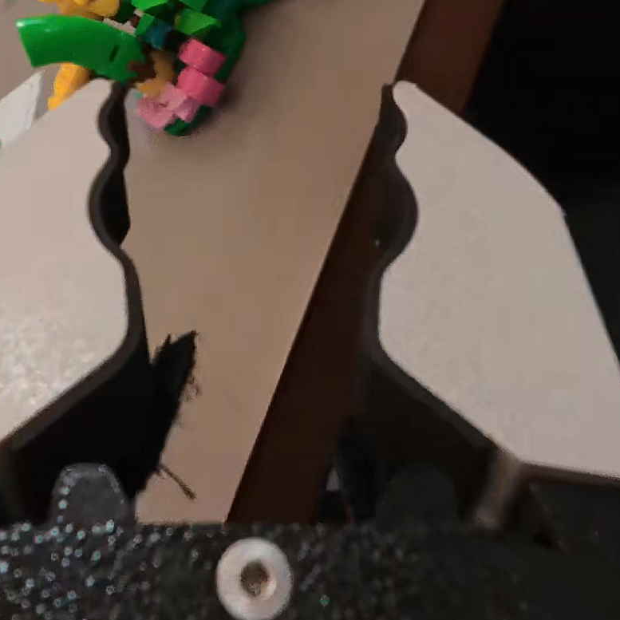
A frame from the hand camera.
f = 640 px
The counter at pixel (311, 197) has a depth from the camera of 0.162 m.
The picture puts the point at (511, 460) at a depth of 0.070 m.
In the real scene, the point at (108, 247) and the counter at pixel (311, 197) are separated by 0.085 m, point to point.
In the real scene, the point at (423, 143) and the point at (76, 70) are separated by 0.139 m, point to point.
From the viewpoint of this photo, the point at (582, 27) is 0.292 m away.
